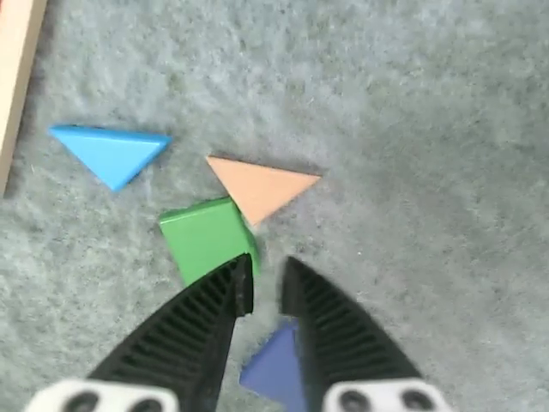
By my estimate, the tan triangle at (260, 186) is 160 mm from the camera.
The spot at (64, 336) is at a depth of 201 mm.
In the depth comparison of the spot at (281, 365) and the spot at (394, 105), the closer one is the spot at (394, 105).
The camera sees the spot at (371, 263) at a depth of 182 mm.
The image puts the spot at (193, 314) at a depth of 94 mm.
As the crow flies, the spot at (281, 365) to the tan triangle at (260, 186) is 96 mm.
Seen from the camera, the spot at (407, 287) lies at a depth of 187 mm.
The Euclidean distance from the spot at (64, 336) to the spot at (371, 263) measures 161 mm.
